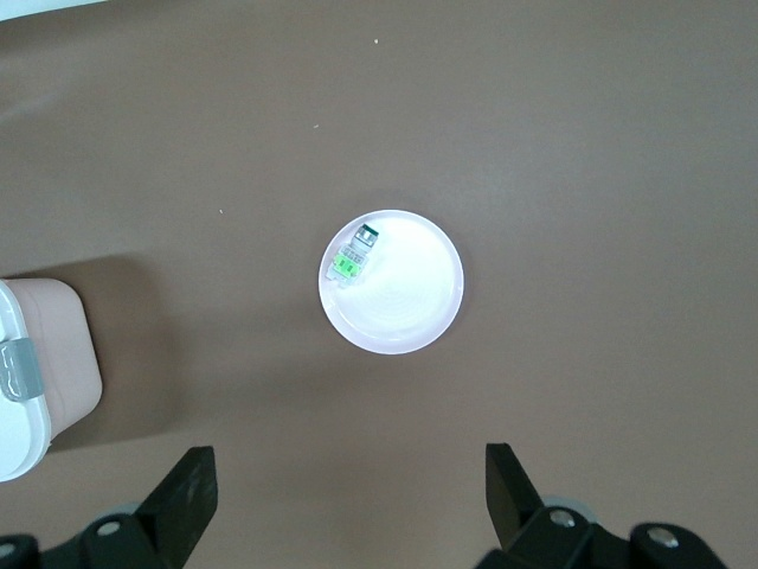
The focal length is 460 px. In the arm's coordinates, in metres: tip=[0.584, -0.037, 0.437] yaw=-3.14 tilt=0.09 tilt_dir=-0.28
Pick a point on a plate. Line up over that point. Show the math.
Plate: pixel (400, 302)
Where the gripper would land: (399, 301)
Error right in the picture ≈ 0.001 m
Error up in the picture ≈ -0.002 m
Picture right, in the arm's axes = (cos(yaw), sin(yaw)) = (cos(-3.14), sin(-3.14)) = (-1.000, -0.002)
Picture up, in the arm's axes = (-sin(yaw), cos(yaw)) = (0.002, -1.000)
Move = error right × picture right + error up × picture up = 0.001 × (-1.000, -0.002) + (-0.002) × (0.002, -1.000) = (-0.001, 0.002) m
New position = tip + move = (0.584, -0.037) + (-0.001, 0.002) = (0.583, -0.035) m
Distance to move = √((-0.001)² + 0.002²) = 0.002 m
Lined up before moving (within 0.02 m)? 0.002 < 0.02, so yes
